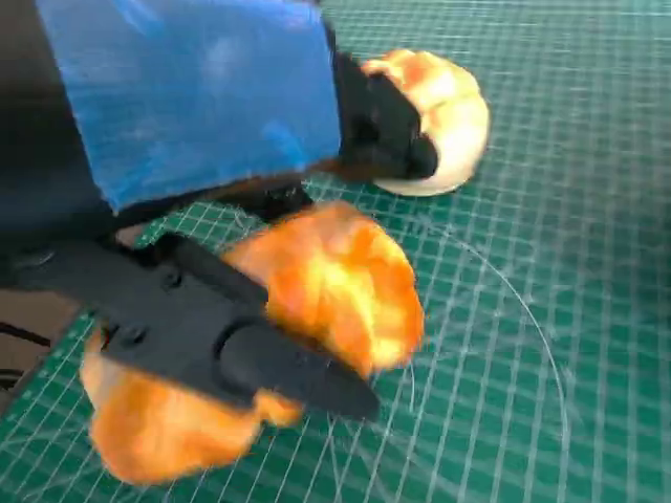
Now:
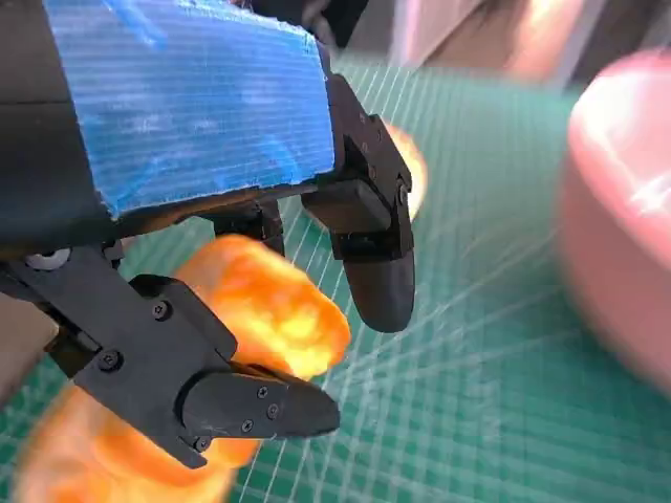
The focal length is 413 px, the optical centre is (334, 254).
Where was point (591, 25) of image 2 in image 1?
out of view
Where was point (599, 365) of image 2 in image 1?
out of view
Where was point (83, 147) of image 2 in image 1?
on the gripper
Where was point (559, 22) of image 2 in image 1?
out of view
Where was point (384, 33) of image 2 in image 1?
out of view
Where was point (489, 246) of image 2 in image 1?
[576, 193]
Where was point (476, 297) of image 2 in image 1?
[554, 257]
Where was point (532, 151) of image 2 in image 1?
[649, 64]
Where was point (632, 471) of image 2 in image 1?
out of view
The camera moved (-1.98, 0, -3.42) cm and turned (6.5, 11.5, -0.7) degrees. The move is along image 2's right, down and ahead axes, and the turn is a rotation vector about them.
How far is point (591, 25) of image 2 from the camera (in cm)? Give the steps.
Match in image 1: out of view, so can't triangulate
Estimated depth: about 122.7 cm
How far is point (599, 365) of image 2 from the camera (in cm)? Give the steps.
Match in image 1: out of view, so can't triangulate
Estimated depth: about 19.9 cm
